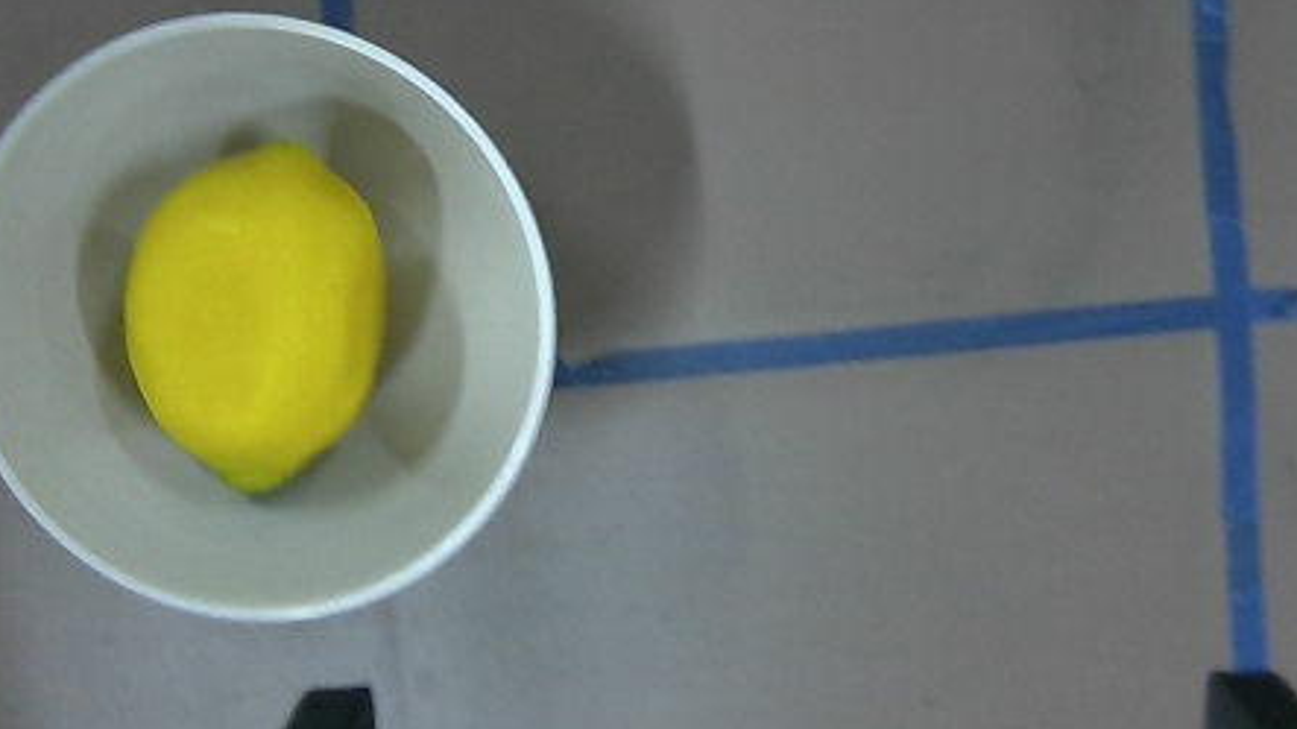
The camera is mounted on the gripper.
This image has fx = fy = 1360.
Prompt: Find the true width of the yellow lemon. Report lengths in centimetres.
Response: 7.5 cm wide.

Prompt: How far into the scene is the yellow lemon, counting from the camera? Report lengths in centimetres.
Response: It's 34.1 cm away.

